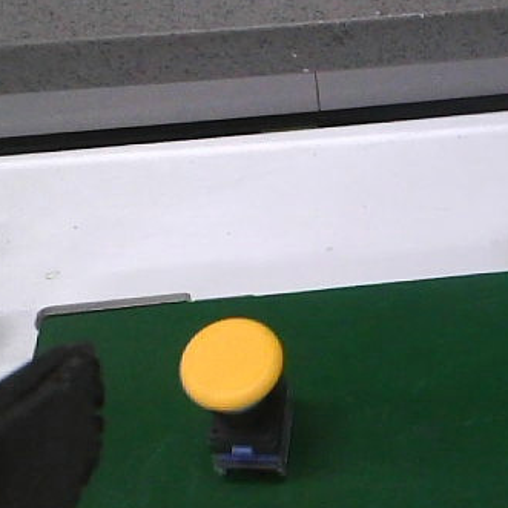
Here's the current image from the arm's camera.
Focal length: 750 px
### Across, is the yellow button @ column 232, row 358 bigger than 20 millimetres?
Yes.

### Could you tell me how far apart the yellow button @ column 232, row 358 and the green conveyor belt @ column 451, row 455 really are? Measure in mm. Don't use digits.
One hundred ten millimetres.

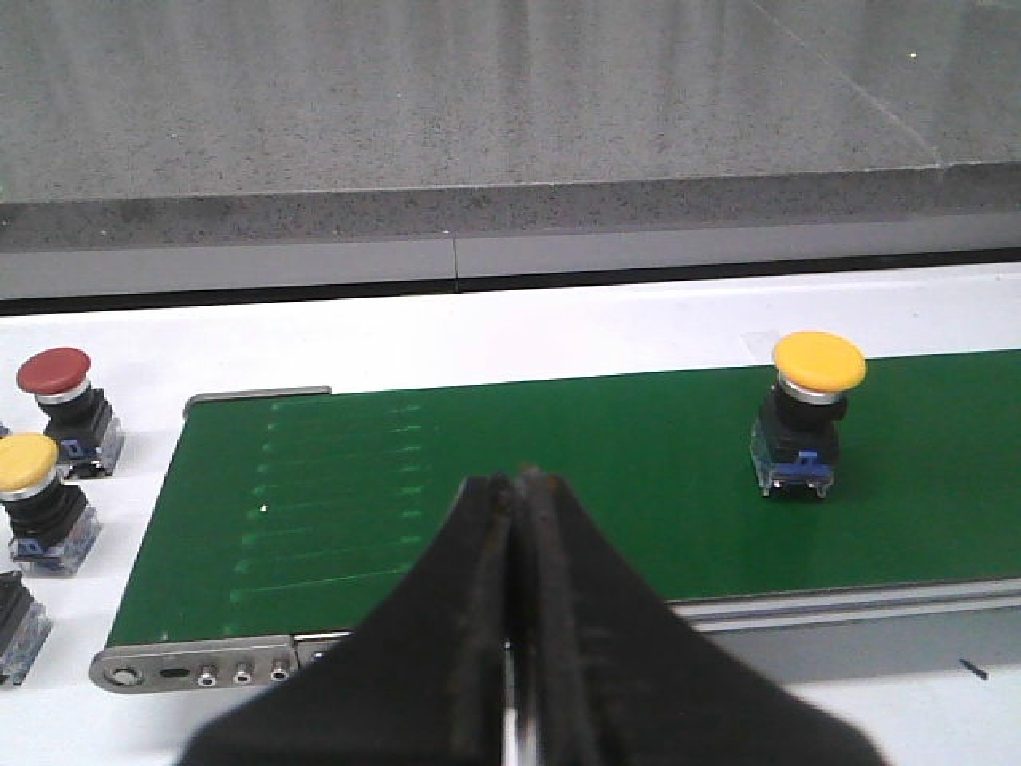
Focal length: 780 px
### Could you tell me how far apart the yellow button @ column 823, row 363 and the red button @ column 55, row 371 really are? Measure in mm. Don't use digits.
Four hundred seven millimetres.

